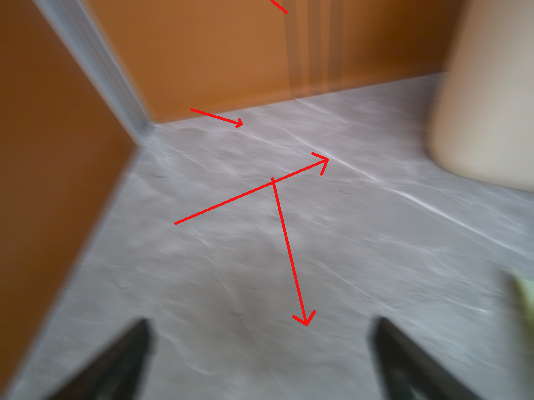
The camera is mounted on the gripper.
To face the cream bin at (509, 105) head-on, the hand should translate 20.6 cm right and 6.8 cm up.
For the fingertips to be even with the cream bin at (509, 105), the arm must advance 13.7 cm.
